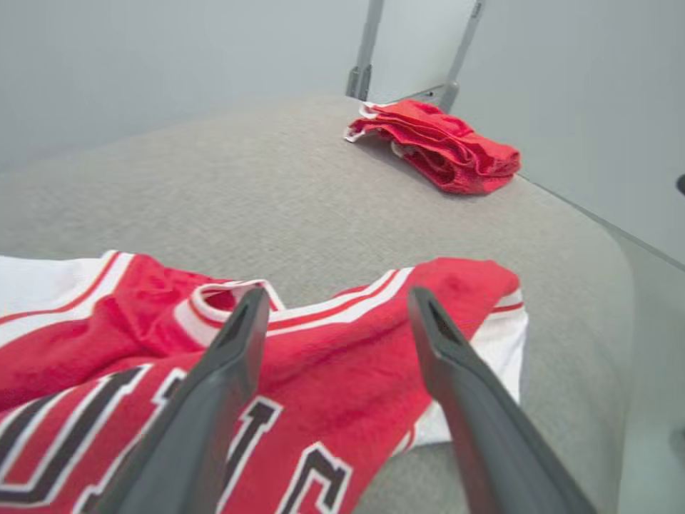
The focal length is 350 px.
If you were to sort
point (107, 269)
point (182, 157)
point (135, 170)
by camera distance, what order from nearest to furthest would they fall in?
point (107, 269)
point (135, 170)
point (182, 157)

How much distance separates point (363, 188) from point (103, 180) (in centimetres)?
22.3

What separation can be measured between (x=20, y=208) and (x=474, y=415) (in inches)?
11.68

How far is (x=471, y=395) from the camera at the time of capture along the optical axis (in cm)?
7.0

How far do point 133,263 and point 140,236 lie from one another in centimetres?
4.5

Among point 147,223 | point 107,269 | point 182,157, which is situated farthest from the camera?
point 182,157

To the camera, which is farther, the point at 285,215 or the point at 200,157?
the point at 200,157

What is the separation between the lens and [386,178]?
387mm

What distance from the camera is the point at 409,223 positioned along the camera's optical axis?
335mm

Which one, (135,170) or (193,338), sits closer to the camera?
(193,338)

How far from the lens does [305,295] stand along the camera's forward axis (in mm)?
234

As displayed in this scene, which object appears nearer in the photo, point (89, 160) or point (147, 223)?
point (147, 223)

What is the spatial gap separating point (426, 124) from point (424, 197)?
0.07 meters

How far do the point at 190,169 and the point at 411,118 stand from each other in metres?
0.23

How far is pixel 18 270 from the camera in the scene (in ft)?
0.59

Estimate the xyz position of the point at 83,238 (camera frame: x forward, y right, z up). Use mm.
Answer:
(220, -164, 12)

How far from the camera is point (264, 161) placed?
345 millimetres

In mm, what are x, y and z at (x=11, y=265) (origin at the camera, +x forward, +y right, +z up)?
(182, -177, -4)

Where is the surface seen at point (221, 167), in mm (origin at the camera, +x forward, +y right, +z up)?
(320, -109, 81)

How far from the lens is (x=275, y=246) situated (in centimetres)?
26.0

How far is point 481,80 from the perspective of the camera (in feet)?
3.48

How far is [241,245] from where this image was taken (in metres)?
0.25
